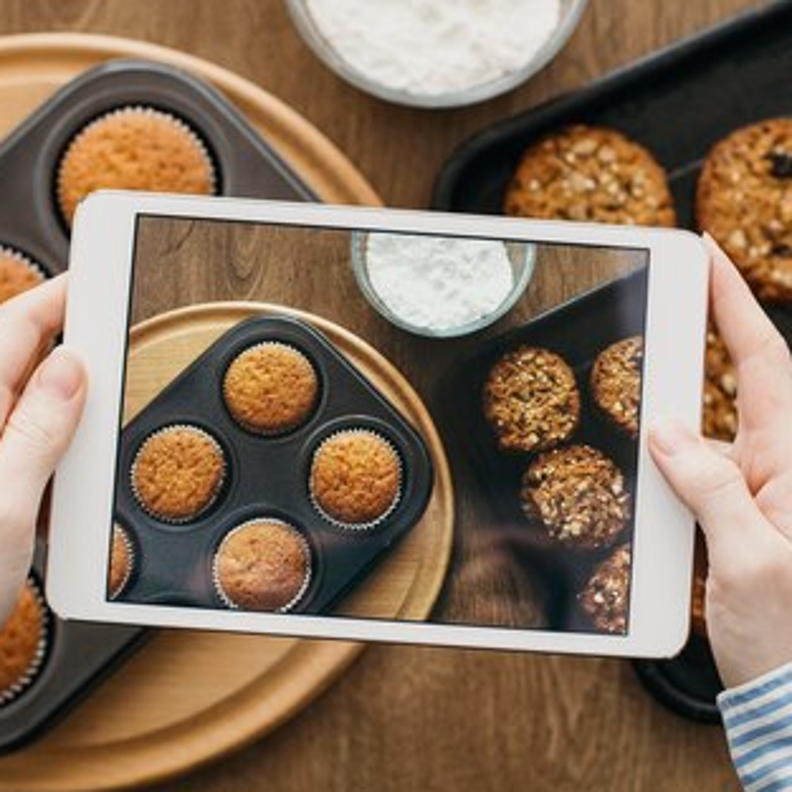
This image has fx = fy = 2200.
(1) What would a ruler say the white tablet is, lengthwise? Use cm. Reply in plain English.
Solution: In the real world, the longest dimension of the white tablet is about 21.0 centimeters.
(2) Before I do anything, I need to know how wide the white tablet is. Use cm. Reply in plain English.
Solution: The true width of the white tablet is 14.7 centimeters.
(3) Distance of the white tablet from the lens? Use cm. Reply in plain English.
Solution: The distance between the lens and the white tablet is 77.7 centimeters.
